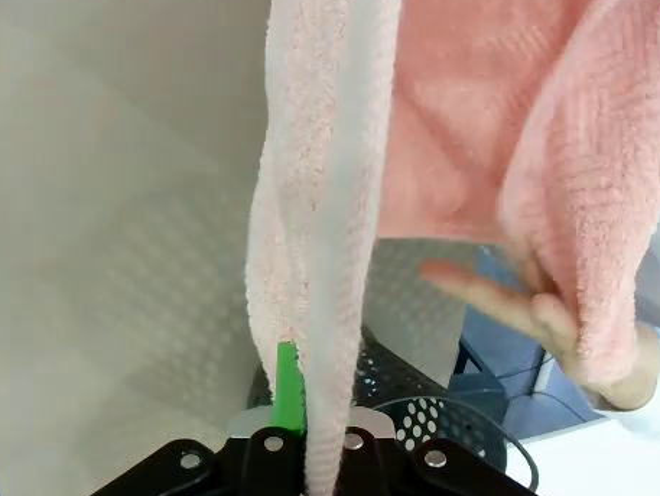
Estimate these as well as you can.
Input: Which of the two, point [166, 395] or point [431, 328], is further from the camera?
Output: Between point [166, 395] and point [431, 328], the one lying at greater depth is point [431, 328].
Input: Which of the two, point [71, 447] or point [124, 70], is further from the camera?
Output: Between point [71, 447] and point [124, 70], the one lying at greater depth is point [71, 447].
Input: Which of the two, point [169, 320] or point [5, 54], is further from the camera?
Output: Between point [169, 320] and point [5, 54], the one lying at greater depth is point [169, 320].
Input: Compute the depth of point [168, 172] in camera coordinates. [cm]
Output: Point [168, 172] lies at roughly 48.6 cm from the camera.
Input: How much is the distance from point [168, 172] to point [169, 320] (cm)?
Output: Measured point to point, point [168, 172] and point [169, 320] are 15.6 cm apart.
Input: Between point [431, 328] and point [166, 395], how far is it (cm)?
Output: Point [431, 328] lies at a distance from point [166, 395] of about 33.2 cm.
